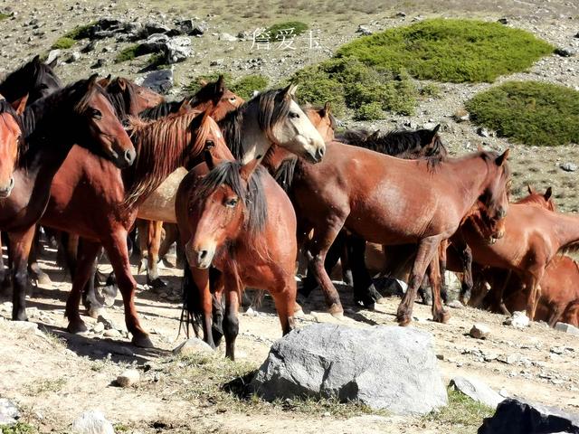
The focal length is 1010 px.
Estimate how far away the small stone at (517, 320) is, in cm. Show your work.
Opposite edges: (505, 319), (530, 322)
Real size ≈ 31.7 cm
Size in the image = √((530 - 505)² + (322 - 319)²) = 25 px
Distance = focal length · real size / size in the image = 1010 · 31.7 / 25 = 1280.7 cm
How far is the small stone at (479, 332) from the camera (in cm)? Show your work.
Opposite edges: (468, 331), (490, 331)
Real size ≈ 24.2 cm
Size in the image = 490 - 468 = 22 px
Distance = focal length · real size / size in the image = 1010 · 24.2 / 22 = 1111.0 cm
